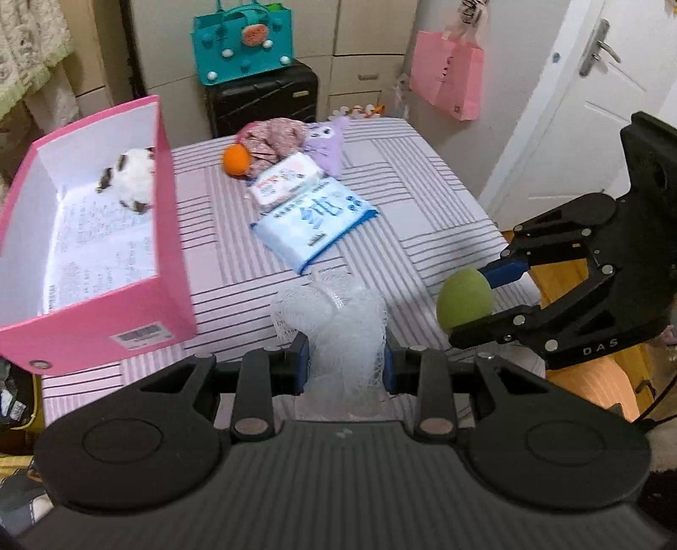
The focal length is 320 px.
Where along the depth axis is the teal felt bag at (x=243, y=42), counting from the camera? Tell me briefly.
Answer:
Somewhere near 693mm.
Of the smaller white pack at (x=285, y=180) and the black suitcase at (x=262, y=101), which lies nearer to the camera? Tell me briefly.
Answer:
It looks like the smaller white pack is nearer.
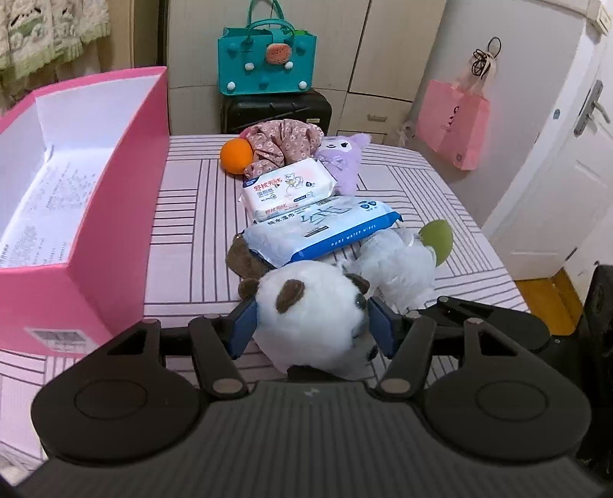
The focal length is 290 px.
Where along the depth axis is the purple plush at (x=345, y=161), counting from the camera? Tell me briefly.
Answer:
Somewhere near 316mm.
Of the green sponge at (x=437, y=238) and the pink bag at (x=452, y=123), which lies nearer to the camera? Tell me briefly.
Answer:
It looks like the green sponge is nearer.
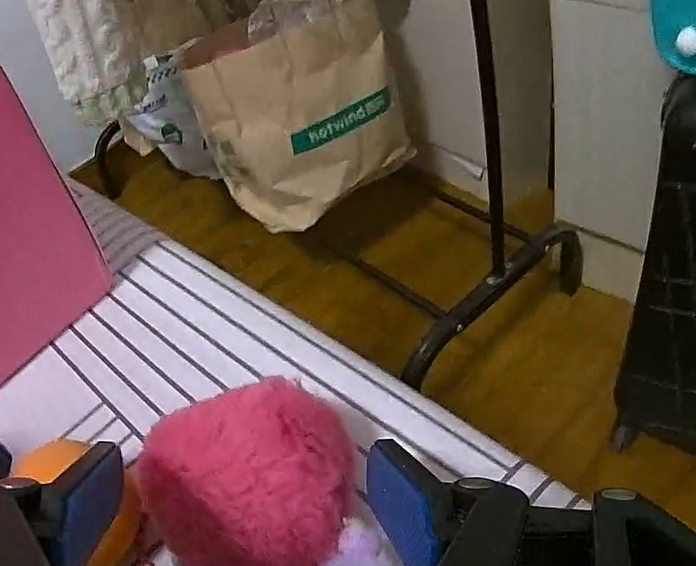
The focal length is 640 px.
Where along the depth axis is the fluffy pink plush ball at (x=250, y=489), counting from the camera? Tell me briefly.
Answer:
Somewhere near 145mm.
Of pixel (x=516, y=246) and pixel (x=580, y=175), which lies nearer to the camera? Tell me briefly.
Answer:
It looks like pixel (x=580, y=175) is nearer.
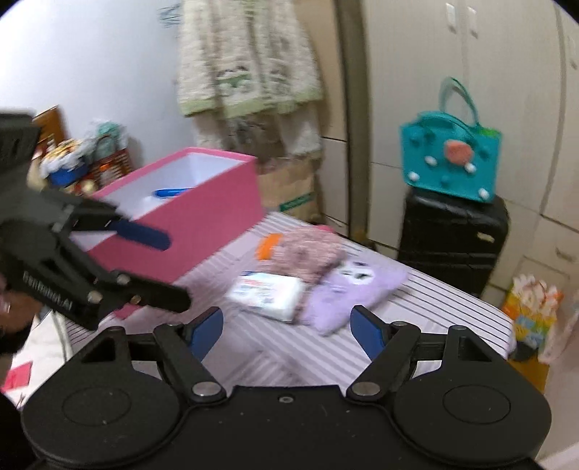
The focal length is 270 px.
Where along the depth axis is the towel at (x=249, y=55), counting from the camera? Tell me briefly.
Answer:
Somewhere near 780mm.
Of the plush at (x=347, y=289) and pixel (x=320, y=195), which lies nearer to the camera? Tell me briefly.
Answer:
It looks like the plush at (x=347, y=289) is nearer.
